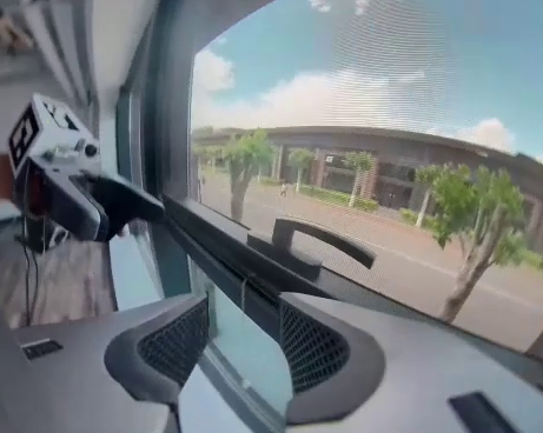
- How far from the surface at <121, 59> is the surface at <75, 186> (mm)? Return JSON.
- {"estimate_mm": 1526}
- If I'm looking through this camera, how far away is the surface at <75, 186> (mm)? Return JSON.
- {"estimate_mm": 87}
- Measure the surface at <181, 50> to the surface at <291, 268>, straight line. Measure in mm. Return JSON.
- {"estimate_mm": 511}
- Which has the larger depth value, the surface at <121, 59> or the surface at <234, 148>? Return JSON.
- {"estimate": "surface at <121, 59>"}
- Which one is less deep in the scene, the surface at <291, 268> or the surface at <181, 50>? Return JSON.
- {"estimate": "surface at <291, 268>"}
